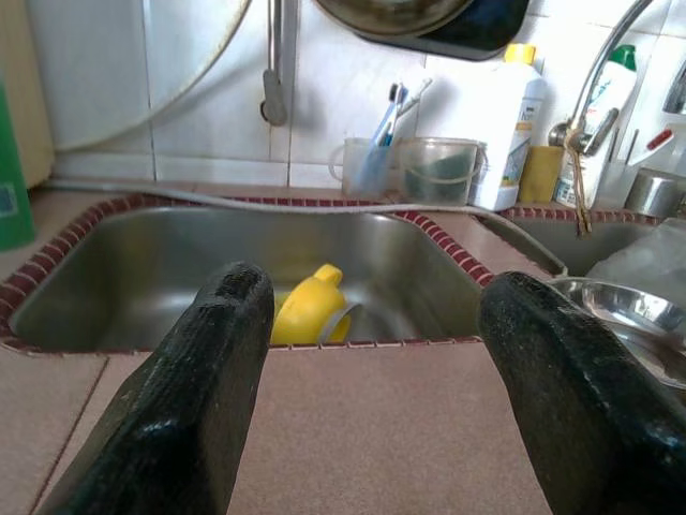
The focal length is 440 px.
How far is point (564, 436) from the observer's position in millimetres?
68

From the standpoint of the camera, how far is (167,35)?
55.1 centimetres

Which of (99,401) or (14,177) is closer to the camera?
(99,401)

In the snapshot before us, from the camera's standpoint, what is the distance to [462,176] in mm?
594

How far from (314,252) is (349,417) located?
1.298ft

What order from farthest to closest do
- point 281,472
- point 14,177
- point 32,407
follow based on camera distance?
point 14,177 > point 32,407 > point 281,472

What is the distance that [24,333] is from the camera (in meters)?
0.304

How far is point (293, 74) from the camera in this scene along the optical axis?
602 mm

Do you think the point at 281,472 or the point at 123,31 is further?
the point at 123,31

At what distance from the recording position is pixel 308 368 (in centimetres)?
27.1

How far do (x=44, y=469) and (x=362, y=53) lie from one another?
0.586 metres

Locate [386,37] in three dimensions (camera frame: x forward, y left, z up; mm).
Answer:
(578, -54, 290)

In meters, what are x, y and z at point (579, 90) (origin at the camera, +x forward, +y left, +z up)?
(0.700, -0.379, 0.265)

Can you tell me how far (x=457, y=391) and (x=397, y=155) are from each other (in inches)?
16.24

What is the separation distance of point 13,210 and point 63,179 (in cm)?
20.6

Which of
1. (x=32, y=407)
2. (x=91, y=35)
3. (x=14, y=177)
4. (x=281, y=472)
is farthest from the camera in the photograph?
(x=91, y=35)

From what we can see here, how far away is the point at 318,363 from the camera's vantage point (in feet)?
0.909

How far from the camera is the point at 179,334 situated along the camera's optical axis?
0.071 meters

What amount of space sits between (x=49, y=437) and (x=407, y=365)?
0.198 meters

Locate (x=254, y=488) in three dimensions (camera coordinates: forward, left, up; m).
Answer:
(0.190, 0.040, -0.104)

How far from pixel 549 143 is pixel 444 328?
1.393 feet

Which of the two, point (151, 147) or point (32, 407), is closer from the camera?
point (32, 407)

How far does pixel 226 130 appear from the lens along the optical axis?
61.2 centimetres
